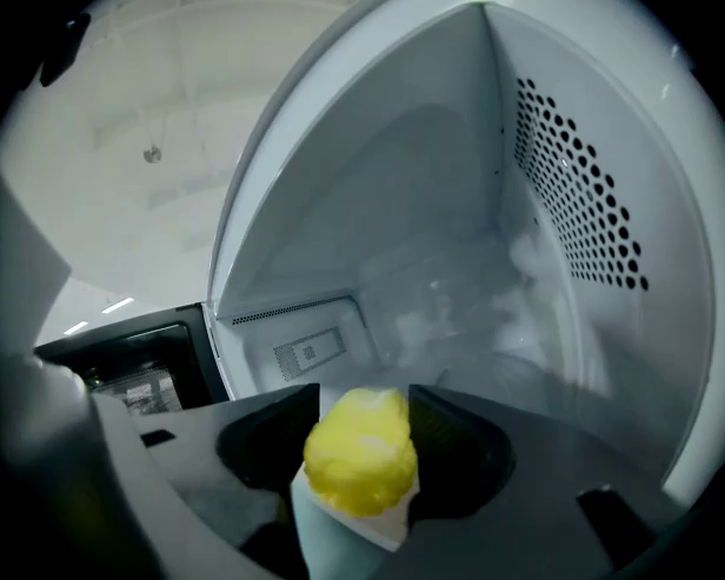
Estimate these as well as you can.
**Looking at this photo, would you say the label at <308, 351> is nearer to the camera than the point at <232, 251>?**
No.

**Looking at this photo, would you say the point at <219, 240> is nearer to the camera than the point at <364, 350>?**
Yes.

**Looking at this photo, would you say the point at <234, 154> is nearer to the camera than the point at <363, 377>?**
No.

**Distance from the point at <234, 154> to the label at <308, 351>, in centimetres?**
About 325.7 cm.

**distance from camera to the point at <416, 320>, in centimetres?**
About 31.5 cm.

